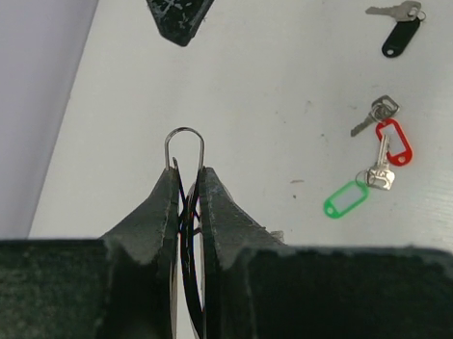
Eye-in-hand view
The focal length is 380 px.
If a tool sits on the left side of the green tag @ <353, 193> in the camera's view and pushes it sideways, will the green tag @ <353, 193> move away from the gripper? yes
Should someone behind the camera, looking the same way, grab the green tag @ <353, 193> with their left or right hand if they want to reach across their body? left
If the red tag @ <400, 151> were nudged toward the picture's centre line, which way would it travel, right or left? left
Suppose someone pokes the red tag @ <400, 151> so it slides right in the picture; does it go away from the centre or toward the centre of the frame? away from the centre
